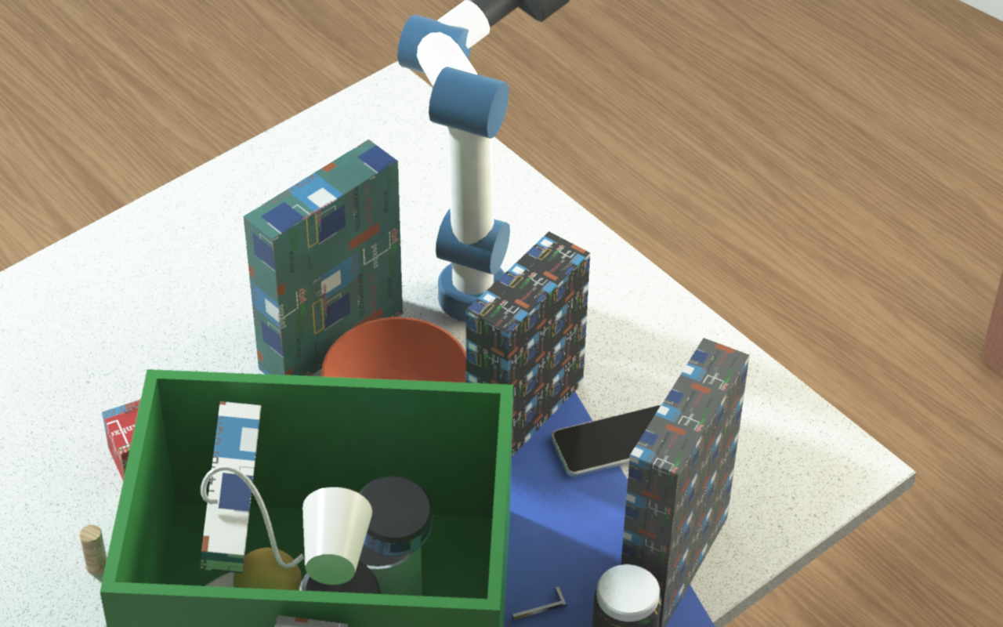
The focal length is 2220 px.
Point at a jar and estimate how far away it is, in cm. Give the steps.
Pixel: (627, 599)
Opposite edges: (594, 596), (660, 596)
Size in pixels = 660 - 594 = 66 px
True size ≈ 6.8 cm
Distance from the camera = focal length · true size / size in pixels = 2220 · 6.8 / 66 = 228.7 cm
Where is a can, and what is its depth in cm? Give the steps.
Pixel: (397, 516)
Opposite edges: (393, 476), (401, 554)
Size in pixels = √((401 - 393)² + (554 - 476)²) = 78 px
True size ≈ 8.7 cm
Distance from the camera = focal length · true size / size in pixels = 2220 · 8.7 / 78 = 247.6 cm
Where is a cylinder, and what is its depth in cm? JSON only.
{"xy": [93, 549], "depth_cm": 247.3}
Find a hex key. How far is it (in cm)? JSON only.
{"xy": [544, 607], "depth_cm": 247.6}
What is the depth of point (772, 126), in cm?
433.5
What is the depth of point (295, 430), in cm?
247.1
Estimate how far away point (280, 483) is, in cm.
254.0
